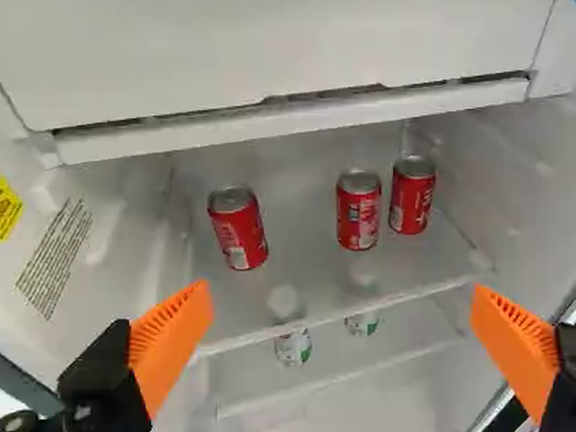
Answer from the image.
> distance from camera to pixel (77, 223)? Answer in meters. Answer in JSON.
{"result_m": 0.247}
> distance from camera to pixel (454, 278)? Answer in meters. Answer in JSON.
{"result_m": 0.394}
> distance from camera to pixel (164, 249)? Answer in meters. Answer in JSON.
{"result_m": 0.387}
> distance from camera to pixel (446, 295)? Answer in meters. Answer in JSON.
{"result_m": 0.501}
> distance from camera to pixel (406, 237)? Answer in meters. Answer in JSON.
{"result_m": 0.473}
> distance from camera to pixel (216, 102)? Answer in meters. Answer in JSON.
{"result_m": 0.207}
